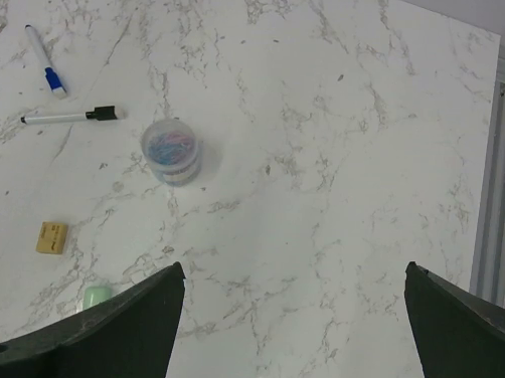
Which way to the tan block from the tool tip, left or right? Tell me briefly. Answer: From what I can see, left.
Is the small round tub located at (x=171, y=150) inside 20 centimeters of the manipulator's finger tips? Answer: no
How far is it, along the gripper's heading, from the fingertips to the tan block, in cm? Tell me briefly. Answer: 17.7 centimeters in the pointing direction.
